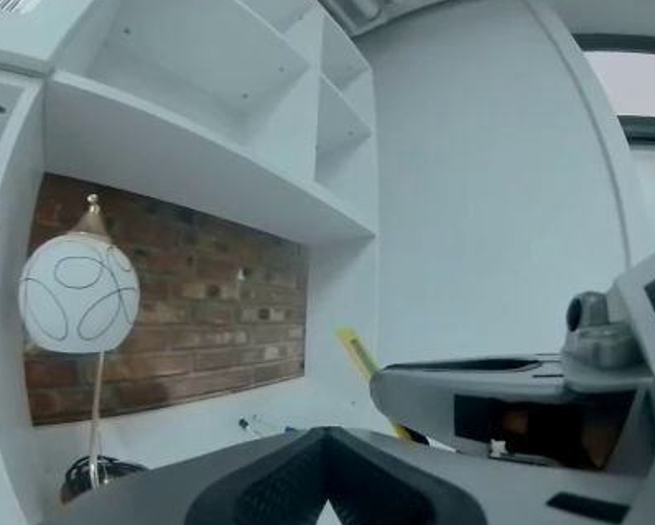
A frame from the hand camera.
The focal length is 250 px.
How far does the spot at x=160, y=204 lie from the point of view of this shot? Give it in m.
0.503 m, roughly.
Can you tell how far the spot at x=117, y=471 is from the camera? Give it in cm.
19.5 cm.
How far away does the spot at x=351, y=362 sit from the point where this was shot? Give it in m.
Roughly 0.656 m.
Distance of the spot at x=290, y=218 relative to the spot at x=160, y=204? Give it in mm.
Just about 300 mm.
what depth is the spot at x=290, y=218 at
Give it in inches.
I'd say 22.6 in.
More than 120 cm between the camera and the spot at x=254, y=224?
no
